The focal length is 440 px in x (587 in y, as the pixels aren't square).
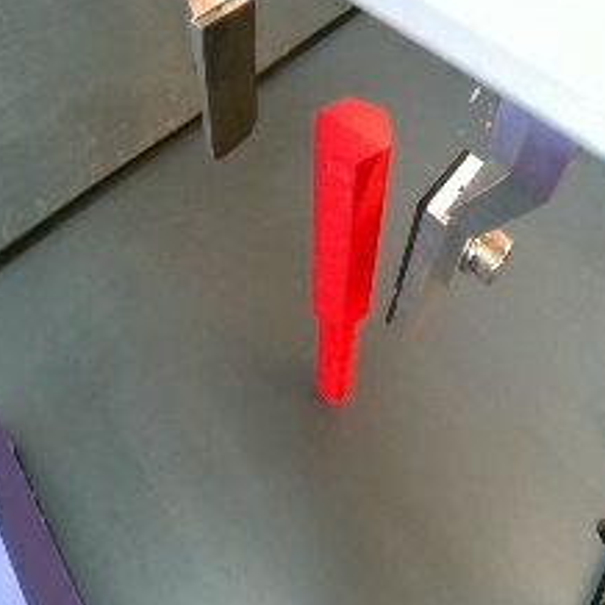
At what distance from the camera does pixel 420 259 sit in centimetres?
11.8

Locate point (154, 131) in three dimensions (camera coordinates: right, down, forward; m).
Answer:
(-0.093, -0.081, 0.268)

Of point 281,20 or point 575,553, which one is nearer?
point 575,553

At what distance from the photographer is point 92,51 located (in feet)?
0.81

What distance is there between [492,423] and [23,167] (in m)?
0.26

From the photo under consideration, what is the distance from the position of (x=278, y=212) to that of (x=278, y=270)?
3.4cm

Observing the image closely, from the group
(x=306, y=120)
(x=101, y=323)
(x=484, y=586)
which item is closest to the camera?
(x=484, y=586)

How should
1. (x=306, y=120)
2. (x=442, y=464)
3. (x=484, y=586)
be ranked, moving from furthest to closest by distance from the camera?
(x=306, y=120)
(x=442, y=464)
(x=484, y=586)

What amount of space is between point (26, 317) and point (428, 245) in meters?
0.20

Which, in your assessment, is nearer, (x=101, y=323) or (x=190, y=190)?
(x=101, y=323)

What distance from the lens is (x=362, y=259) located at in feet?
0.45

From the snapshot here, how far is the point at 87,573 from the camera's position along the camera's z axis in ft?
0.52

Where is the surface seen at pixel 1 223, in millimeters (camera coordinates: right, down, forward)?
(-162, -32, 224)

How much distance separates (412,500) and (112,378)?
0.14 m

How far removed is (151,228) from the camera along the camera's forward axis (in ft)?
0.80

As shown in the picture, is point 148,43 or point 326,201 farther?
point 148,43

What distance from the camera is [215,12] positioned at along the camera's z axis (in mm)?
119

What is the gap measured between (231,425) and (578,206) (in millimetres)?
212

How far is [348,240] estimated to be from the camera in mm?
127

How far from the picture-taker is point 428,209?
0.359ft

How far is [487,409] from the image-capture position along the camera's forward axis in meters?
0.19

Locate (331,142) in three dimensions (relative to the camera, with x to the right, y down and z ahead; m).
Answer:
(0.008, -0.032, 0.115)

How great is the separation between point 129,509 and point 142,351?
57 mm
